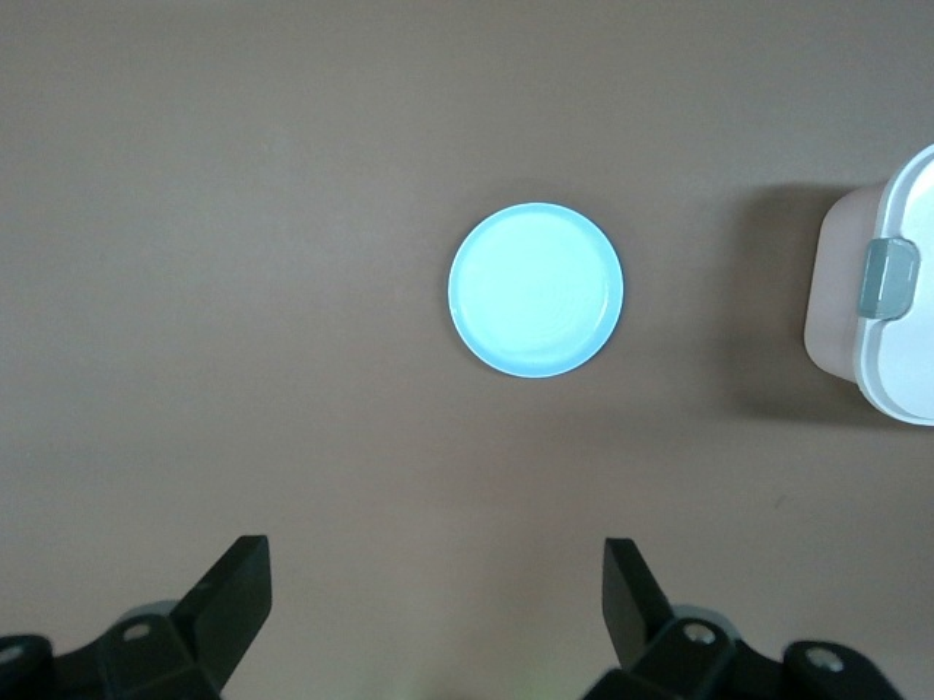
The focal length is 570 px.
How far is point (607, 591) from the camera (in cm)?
14.7
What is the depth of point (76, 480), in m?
0.672
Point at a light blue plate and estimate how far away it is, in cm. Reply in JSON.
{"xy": [536, 273], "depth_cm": 61.4}
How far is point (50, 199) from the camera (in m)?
0.626
